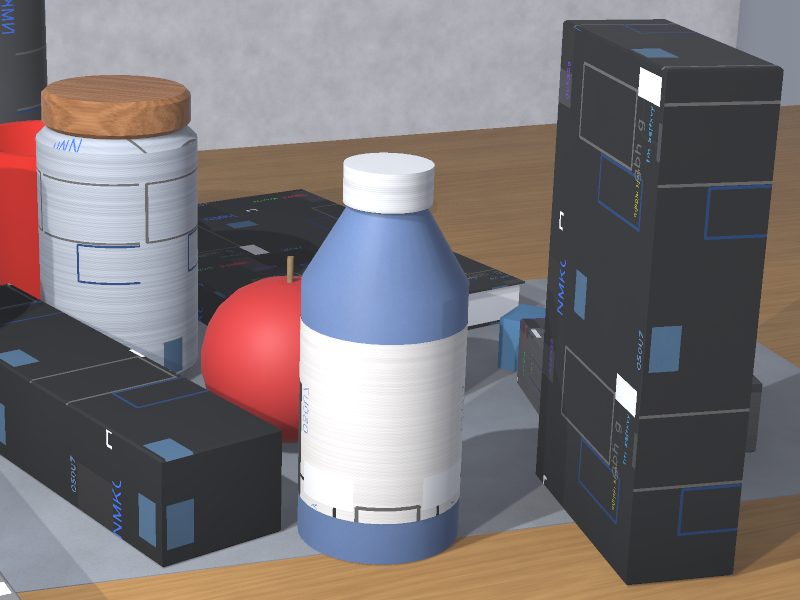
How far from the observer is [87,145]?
703mm

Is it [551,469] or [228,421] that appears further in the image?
[551,469]

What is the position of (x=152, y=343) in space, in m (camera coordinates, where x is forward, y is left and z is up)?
(0.731, 0.102, -0.018)

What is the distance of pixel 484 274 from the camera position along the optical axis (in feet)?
2.788

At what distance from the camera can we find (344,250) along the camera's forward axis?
0.575m

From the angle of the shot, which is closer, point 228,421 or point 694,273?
point 694,273

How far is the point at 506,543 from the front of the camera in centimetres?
61.5

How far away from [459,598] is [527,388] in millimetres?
183

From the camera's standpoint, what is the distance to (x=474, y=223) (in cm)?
100.7

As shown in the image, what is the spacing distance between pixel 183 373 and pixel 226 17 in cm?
345.7

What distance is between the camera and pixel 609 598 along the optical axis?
1.898ft

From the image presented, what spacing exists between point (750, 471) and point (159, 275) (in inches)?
9.83

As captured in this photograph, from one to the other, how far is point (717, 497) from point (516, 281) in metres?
0.271

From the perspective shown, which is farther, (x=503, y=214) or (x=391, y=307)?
(x=503, y=214)

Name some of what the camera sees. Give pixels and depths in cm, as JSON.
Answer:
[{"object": "box", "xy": [132, 438], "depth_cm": 59.2}]

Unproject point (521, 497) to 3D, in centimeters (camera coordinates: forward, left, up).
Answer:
(65.1, -4.5, -7.3)

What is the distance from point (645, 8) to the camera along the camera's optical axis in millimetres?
4595

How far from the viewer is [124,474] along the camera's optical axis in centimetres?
59.6
